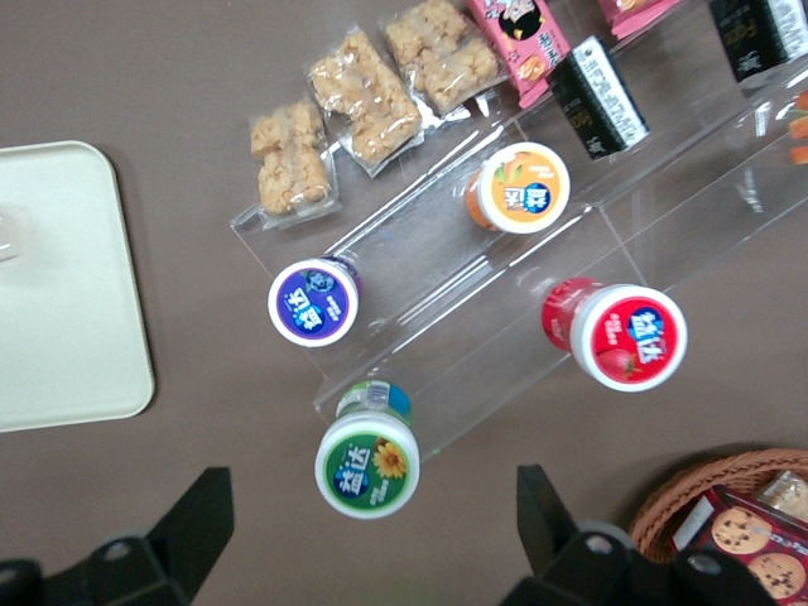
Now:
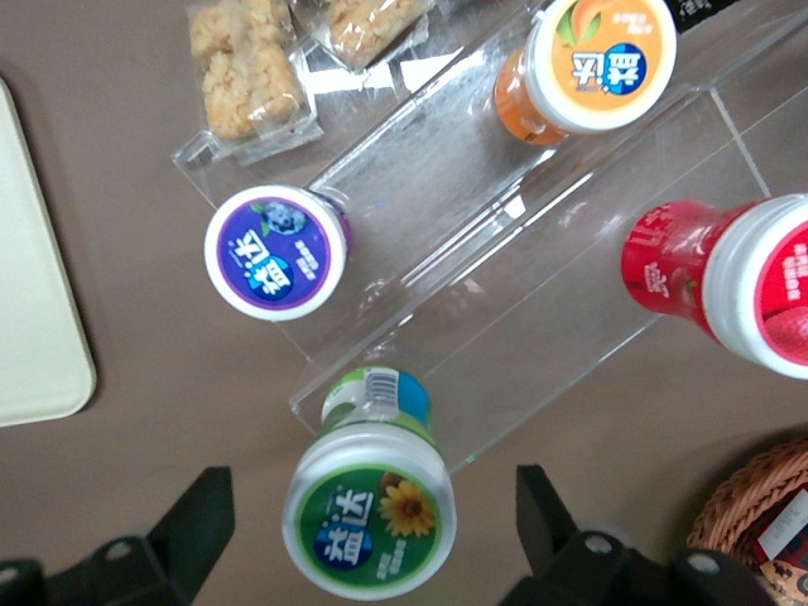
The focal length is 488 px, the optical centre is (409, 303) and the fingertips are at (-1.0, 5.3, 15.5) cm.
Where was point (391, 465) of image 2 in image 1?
[381, 433]
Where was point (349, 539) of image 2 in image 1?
[354, 478]
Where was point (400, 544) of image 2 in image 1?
[385, 482]
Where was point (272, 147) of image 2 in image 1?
[304, 217]
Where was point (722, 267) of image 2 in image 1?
[577, 323]
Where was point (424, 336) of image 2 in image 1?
[409, 361]
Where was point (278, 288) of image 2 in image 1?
[314, 325]
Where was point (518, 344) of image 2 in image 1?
[473, 368]
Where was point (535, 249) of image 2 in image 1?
[487, 304]
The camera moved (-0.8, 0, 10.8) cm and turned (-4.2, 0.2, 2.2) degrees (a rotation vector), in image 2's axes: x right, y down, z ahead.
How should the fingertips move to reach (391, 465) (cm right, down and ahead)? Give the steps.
Same point in image 1: (381, 433)
Lens distortion: small
Corrected for the turn = (381, 433) rotated by (4.2, -0.2, -2.2) degrees = (384, 396)
Parallax in y = 396 − 465 = -69 px
Pixels from centre = 396 − 303 = 93 px
Depth = (focal length × move down − pixels from centre × move ahead) ÷ parallax = (488 × 0 − 93 × 10.8) ÷ (-69) = (0 − 1004.4) ÷ (-69) = -1004.4 ÷ (-69) = 14.6 cm
Right of the camera = (x − centre x) × depth ÷ focal length = (391 − 409) × 14.6 ÷ 488 = -0.5 cm
Down from the camera = (y − centre y) × depth ÷ focal length = (465 − 303) × 14.6 ÷ 488 = 4.8 cm
Offset = (right, down, depth) − fingertips = (-0.5, 4.8, 14.6) − (-1.0, 5.3, 15.5) = (0.5, -0.5, -0.9) cm
Between the fingers? yes
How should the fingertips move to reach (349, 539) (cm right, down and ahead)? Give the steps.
Same point in image 1: (354, 478)
Lens distortion: small
Corrected for the turn = (354, 478) rotated by (4.2, -0.2, -2.2) degrees = (359, 441)
Parallax in y = 441 − 539 = -98 px
Pixels from centre = 441 − 303 = 138 px
Depth = (focal length × move down − pixels from centre × move ahead) ÷ parallax = (488 × 0 − 138 × 10.8) ÷ (-98) = (0 − 1490.4) ÷ (-98) = -1490.4 ÷ (-98) = 15.2 cm
Right of the camera = (x − centre x) × depth ÷ focal length = (349 − 409) × 15.2 ÷ 488 = -1.9 cm
Down from the camera = (y − centre y) × depth ÷ focal length = (539 − 303) × 15.2 ÷ 488 = 7.4 cm
Offset = (right, down, depth) − fingertips = (-1.9, 7.4, 15.2) − (-1.0, 5.3, 15.5) = (-0.9, 2.1, -0.3) cm
Between the fingers? no
